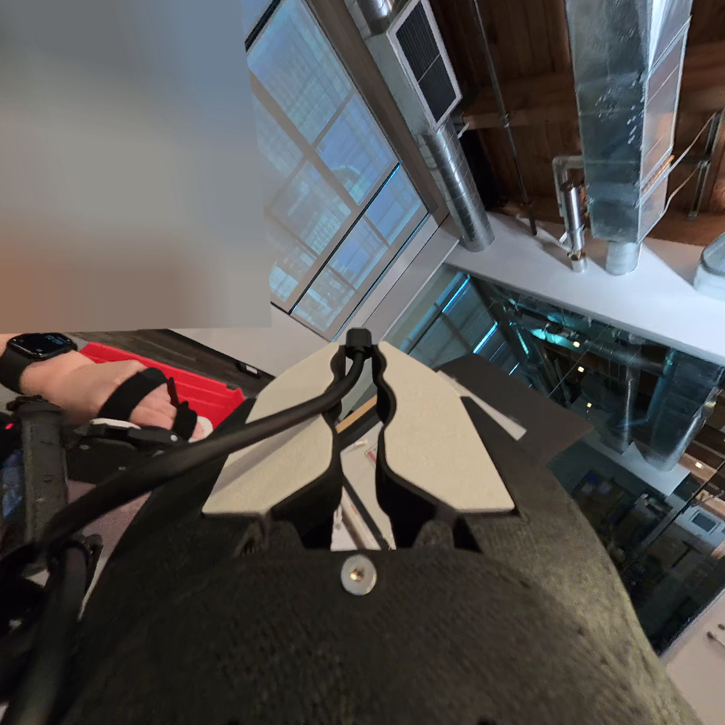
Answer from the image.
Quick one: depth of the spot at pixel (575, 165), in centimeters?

212.6 cm

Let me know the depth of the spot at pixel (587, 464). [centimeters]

498.4 cm

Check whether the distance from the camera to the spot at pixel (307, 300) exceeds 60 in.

Yes

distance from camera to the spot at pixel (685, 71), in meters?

1.632 m

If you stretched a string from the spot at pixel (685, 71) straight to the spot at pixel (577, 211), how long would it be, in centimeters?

76.0 cm

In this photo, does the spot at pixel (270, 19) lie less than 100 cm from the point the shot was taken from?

No

